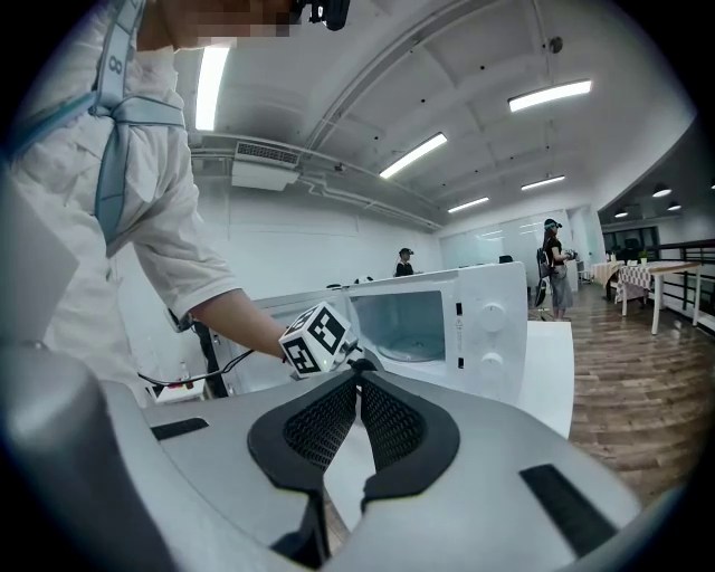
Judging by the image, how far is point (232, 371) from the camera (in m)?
0.267

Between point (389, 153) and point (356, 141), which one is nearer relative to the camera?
point (356, 141)

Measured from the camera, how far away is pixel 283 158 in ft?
6.182

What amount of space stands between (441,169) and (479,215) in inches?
89.32

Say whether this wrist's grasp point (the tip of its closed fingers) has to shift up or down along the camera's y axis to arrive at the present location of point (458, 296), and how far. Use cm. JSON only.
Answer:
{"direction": "up", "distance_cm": 3.6}

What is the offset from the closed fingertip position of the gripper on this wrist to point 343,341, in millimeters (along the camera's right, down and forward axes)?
(-15, 28, 135)

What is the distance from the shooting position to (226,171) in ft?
6.262

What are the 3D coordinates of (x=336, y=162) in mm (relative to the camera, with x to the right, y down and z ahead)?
(-342, -1996, 2347)

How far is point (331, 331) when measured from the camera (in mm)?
231

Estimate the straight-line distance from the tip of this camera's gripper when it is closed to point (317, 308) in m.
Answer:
0.137

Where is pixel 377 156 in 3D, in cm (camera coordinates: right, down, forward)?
(37.3, -255.2, 283.3)

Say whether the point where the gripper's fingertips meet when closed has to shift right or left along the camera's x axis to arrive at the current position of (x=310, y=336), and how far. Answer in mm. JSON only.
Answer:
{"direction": "left", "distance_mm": 53}

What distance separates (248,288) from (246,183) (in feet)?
5.311

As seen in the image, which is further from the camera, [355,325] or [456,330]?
[355,325]

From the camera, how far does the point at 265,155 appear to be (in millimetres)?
1740

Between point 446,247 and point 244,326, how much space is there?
20.455ft

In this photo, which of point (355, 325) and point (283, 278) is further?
point (283, 278)

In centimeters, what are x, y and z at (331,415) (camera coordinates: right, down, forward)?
(-1.5, 7.1, 7.9)

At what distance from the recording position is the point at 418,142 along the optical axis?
2.482m

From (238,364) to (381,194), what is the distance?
4113 mm

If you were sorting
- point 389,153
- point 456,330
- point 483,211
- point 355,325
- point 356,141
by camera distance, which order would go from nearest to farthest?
1. point 456,330
2. point 355,325
3. point 356,141
4. point 389,153
5. point 483,211

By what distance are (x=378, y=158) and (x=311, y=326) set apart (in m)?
3.746

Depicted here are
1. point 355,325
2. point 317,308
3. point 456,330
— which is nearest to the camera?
point 317,308

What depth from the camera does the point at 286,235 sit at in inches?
104.49

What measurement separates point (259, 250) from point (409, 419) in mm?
2856

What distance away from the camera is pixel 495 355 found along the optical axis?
190 mm

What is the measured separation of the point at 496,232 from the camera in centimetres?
410.7
